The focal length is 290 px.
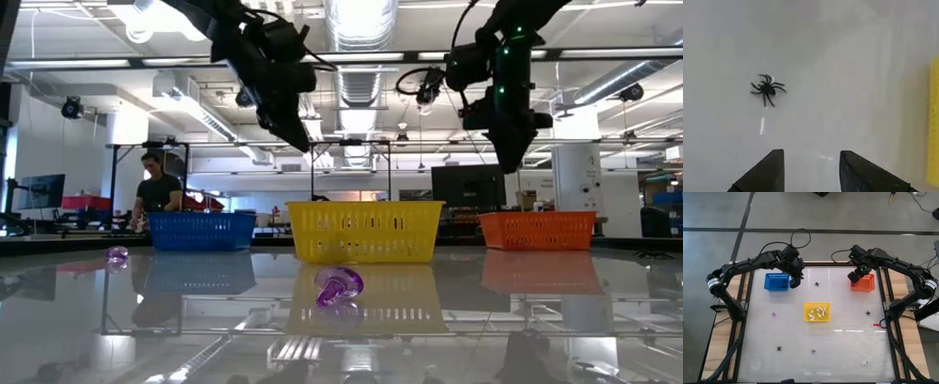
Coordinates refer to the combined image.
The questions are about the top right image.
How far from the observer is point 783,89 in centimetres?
28.4

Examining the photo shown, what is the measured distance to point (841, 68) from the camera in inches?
11.86

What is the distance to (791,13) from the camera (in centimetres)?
31.5

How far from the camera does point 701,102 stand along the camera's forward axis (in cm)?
27.1

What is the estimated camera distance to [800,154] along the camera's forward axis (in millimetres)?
267

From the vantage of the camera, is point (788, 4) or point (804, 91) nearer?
point (804, 91)

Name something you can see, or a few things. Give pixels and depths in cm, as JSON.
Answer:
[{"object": "black spider", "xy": [768, 89], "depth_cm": 28.1}]

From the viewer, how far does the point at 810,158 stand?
26.7 centimetres

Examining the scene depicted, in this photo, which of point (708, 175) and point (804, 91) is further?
point (804, 91)

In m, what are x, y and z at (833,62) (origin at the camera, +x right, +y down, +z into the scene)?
(0.022, -0.034, 0.302)

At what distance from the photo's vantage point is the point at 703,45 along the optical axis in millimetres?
290

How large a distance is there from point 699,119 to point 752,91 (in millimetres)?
58

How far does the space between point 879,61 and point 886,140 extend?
83 millimetres

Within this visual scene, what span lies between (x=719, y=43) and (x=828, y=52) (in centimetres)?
11.4

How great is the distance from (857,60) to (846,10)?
0.061m

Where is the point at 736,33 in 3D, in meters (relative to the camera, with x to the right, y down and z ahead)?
(-0.078, -0.066, 0.299)

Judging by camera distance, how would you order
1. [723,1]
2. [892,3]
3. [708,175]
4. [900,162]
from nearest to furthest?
[708,175] < [900,162] < [723,1] < [892,3]

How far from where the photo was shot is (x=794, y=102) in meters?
0.283
